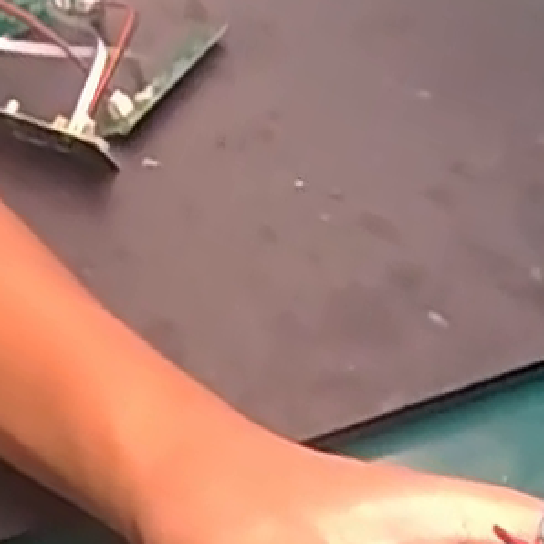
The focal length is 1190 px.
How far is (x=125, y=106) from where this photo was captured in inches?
18.76

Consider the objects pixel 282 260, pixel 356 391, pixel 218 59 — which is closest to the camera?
pixel 356 391

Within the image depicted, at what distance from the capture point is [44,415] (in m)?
0.306

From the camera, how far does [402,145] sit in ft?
1.504

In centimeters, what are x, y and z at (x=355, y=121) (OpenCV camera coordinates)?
(3.3, -6.0, 47.9)

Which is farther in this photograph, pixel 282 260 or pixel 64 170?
pixel 64 170

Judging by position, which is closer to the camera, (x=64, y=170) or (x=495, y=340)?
(x=495, y=340)

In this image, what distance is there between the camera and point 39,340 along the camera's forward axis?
31.8 centimetres

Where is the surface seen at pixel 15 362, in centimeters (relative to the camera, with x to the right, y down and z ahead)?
(-6.7, 2.4, 31.7)

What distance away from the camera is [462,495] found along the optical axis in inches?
9.70

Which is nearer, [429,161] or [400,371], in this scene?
[400,371]

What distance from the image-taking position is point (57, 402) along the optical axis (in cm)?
30.4

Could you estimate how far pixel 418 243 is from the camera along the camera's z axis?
410 millimetres

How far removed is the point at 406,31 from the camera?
51.6cm

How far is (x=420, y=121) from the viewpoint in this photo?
0.472 meters

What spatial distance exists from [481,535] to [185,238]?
21.2cm

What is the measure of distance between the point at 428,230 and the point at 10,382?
0.162 metres

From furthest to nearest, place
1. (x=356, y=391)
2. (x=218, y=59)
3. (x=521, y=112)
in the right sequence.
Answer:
(x=218, y=59), (x=521, y=112), (x=356, y=391)

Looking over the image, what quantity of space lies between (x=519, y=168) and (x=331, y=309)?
0.322ft

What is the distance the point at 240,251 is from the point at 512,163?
0.350 ft

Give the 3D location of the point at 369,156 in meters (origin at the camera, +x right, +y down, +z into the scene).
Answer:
(0.037, -0.044, 0.455)

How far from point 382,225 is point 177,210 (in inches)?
3.00

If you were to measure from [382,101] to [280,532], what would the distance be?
0.283 metres
